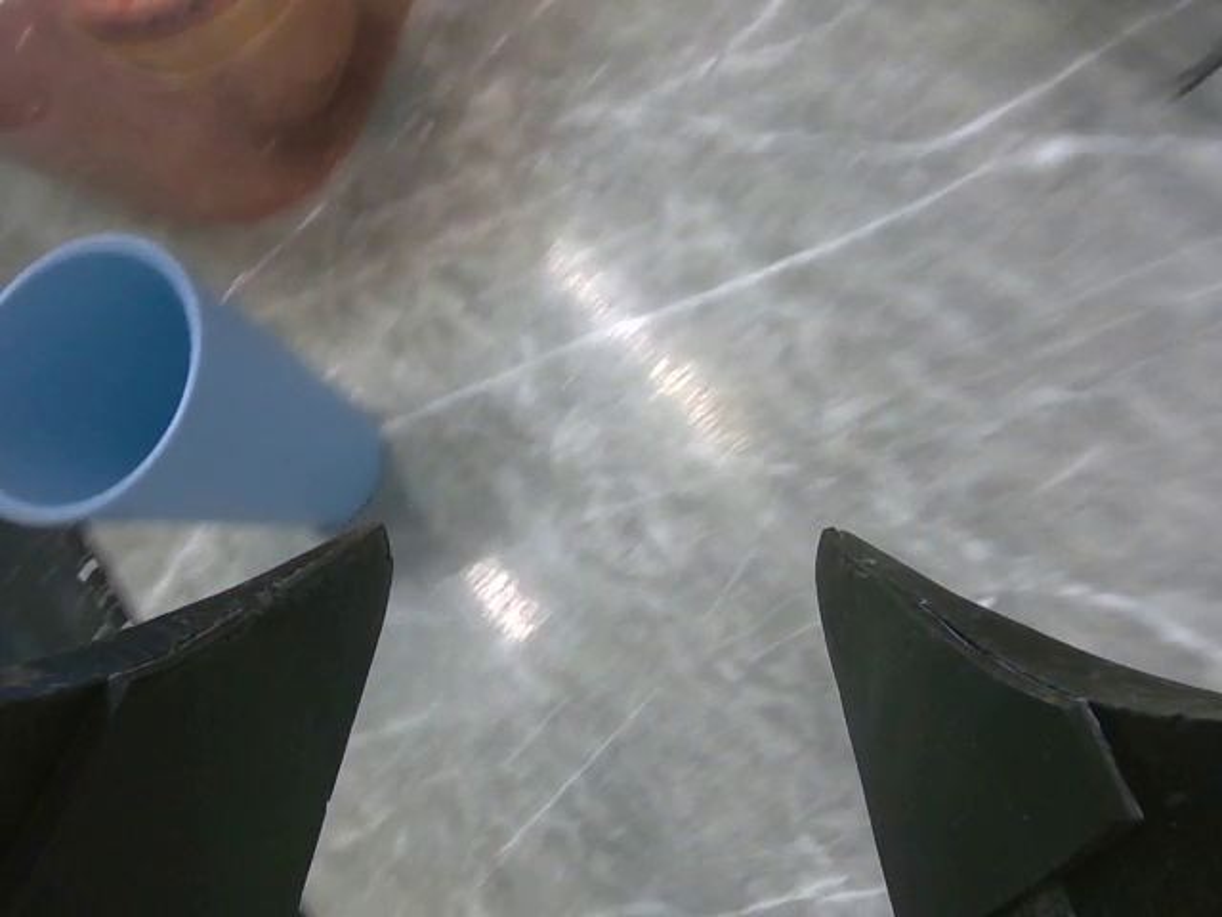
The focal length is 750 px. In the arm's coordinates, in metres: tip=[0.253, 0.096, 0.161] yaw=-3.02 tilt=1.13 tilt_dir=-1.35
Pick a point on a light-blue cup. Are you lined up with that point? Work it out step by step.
Light-blue cup: at (155, 409)
Going straight down, the gripper lands at: (699, 592)
Gap right in the picture ≈ -0.196 m
Gap up in the picture ≈ 0.065 m
Picture right, in the arm's axes = (cos(yaw), sin(yaw)) = (cos(-3.02), sin(-3.02)) = (-0.993, -0.121)
Picture up, in the arm's axes = (-sin(yaw), cos(yaw)) = (0.121, -0.993)
Move = gap right × picture right + gap up × picture up = -0.196 × (-0.993, -0.121) + 0.065 × (0.121, -0.993) = (0.202, -0.041) m
New position = tip + move = (0.253, 0.096) + (0.202, -0.041) = (0.455, 0.055) m
Length of the move = √(0.202² + (-0.041)²) = 0.206 m
Lined up (within 0.02 m)? 0.206 ≥ 0.02, so no
